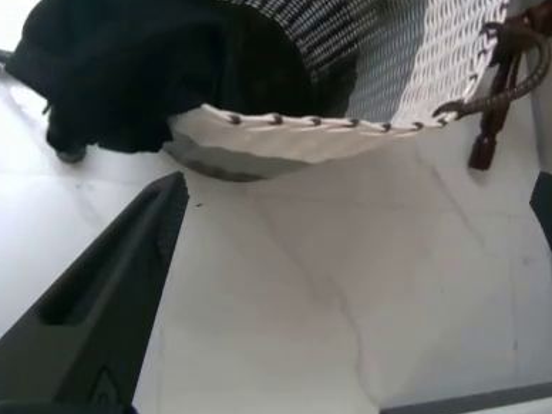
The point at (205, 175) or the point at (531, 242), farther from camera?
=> The point at (531, 242).
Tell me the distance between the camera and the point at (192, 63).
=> 34.0cm.
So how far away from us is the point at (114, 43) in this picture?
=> 30.3cm.
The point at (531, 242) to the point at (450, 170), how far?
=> 29.6cm.
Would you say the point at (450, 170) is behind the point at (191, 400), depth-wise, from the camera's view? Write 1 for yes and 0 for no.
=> 1
